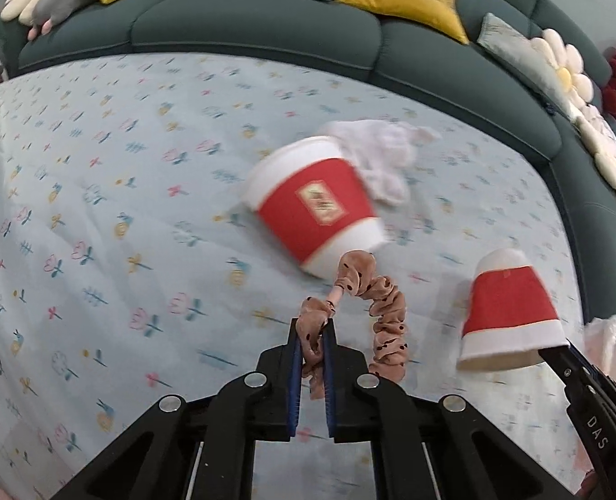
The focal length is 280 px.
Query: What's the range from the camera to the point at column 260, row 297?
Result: 6.9 inches
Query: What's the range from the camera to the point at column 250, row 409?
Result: 2.7 inches
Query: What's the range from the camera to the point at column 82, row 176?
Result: 7.2 inches
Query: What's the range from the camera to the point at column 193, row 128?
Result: 8.8 inches
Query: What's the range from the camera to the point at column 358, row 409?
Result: 2.7 inches
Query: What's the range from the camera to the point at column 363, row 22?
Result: 21.9 inches
